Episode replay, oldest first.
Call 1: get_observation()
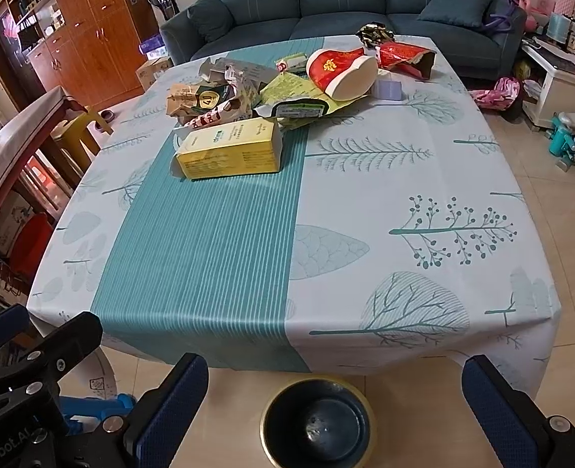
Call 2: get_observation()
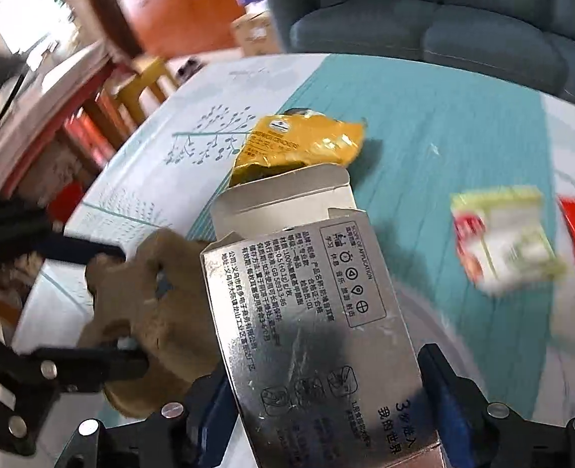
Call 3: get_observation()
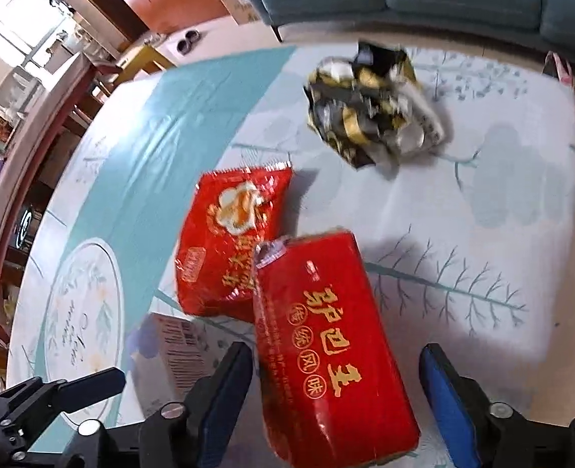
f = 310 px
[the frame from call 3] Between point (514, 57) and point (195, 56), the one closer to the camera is point (514, 57).
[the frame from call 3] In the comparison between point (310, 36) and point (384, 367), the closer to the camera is point (384, 367).
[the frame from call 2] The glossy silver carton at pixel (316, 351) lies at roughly 9.0 centimeters from the camera.
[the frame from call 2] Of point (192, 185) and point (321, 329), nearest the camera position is point (321, 329).
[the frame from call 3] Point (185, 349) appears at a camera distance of 17.1 centimeters.
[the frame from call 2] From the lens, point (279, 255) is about 9.9 centimeters away.
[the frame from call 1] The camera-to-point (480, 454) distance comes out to 56.4 centimeters.
